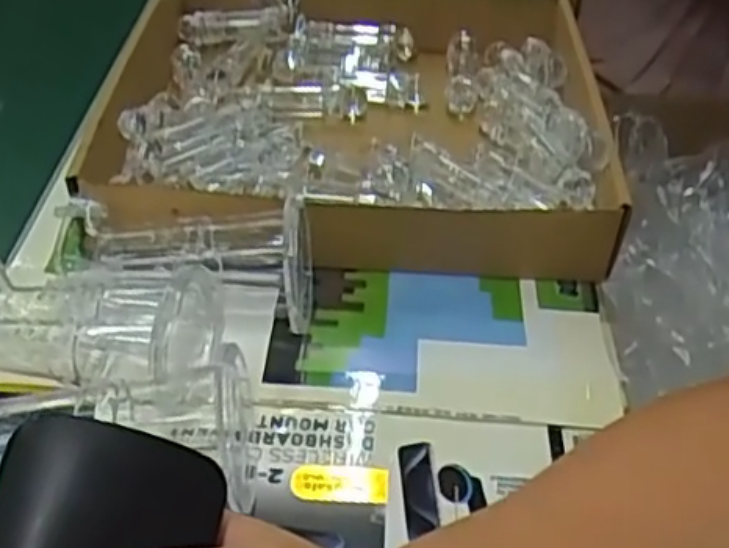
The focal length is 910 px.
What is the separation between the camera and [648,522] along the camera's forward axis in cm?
31.7

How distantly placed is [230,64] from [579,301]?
313mm

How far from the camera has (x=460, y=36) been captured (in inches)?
26.89

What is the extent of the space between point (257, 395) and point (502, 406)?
0.121 m

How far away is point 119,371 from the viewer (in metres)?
0.443

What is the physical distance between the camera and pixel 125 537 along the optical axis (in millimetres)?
214

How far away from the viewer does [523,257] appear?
0.509m

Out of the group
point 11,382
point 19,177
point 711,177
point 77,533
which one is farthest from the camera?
point 19,177

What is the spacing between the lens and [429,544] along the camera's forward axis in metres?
0.302

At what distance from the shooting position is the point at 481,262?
1.689ft

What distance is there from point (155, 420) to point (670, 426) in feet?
0.729

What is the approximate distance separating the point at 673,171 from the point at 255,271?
51.0cm

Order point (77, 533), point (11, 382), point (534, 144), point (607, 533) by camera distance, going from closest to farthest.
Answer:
point (77, 533)
point (607, 533)
point (11, 382)
point (534, 144)

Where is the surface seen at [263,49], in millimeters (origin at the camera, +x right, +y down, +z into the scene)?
(-76, -169, 673)

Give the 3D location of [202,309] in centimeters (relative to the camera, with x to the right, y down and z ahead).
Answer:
(-8.3, 1.8, 46.5)

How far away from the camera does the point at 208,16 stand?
26.57 inches

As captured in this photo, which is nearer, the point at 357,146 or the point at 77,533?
the point at 77,533

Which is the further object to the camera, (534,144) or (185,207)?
(534,144)

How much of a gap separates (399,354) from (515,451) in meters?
0.078

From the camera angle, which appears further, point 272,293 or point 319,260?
point 319,260

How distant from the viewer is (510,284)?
1.710 ft

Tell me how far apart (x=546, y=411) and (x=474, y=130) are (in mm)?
249

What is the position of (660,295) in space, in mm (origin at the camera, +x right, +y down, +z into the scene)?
(248, 17, 762)
